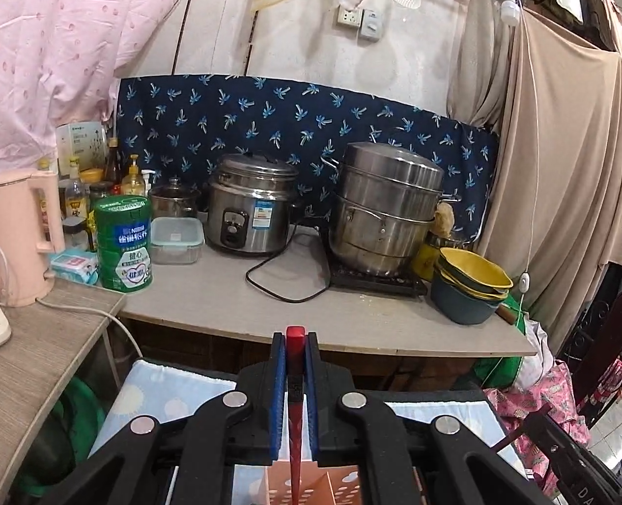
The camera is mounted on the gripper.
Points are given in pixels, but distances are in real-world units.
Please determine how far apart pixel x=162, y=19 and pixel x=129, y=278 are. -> approx. 99.9 centimetres
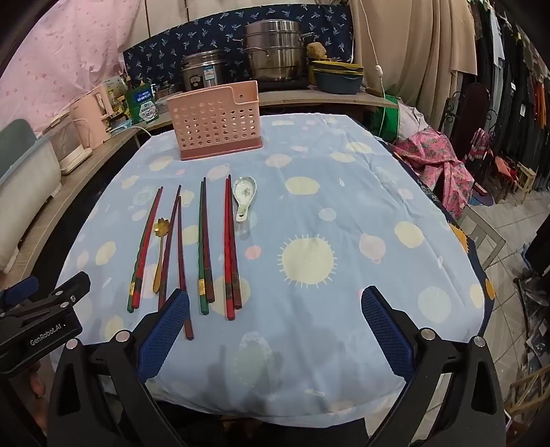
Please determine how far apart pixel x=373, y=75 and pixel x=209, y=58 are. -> approx. 90.6 centimetres
